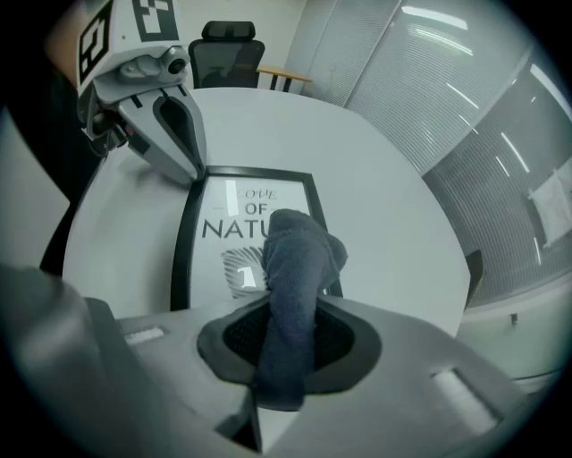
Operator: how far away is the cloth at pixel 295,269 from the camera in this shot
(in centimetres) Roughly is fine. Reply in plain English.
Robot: The camera is separated from the cloth at pixel 295,269 by 9 cm.
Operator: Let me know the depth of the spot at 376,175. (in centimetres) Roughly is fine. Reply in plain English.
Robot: The camera sees the spot at 376,175 at a depth of 27 cm.
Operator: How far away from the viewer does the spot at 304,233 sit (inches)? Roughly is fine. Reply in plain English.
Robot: In camera coordinates, the spot at 304,233 has a depth of 4 in.
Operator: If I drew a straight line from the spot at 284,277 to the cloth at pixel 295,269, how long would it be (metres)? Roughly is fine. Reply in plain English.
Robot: From the spot at 284,277 to the cloth at pixel 295,269 it is 0.01 m.
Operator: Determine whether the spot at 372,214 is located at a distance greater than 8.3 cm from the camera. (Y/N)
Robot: Y
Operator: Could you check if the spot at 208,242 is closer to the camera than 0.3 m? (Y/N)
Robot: Y
